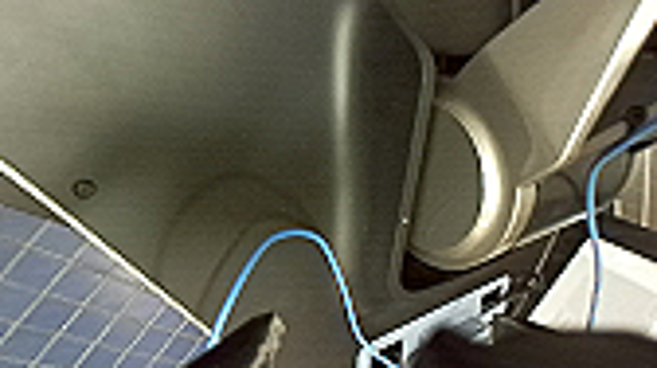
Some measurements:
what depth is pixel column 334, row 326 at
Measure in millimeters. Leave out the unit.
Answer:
272
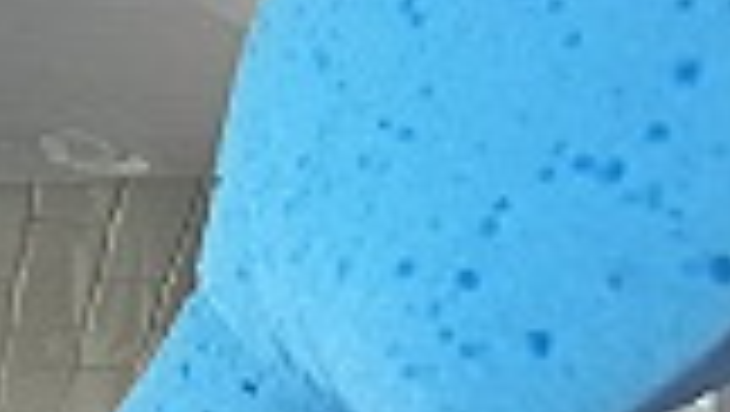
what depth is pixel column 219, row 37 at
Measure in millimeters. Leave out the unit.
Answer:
302
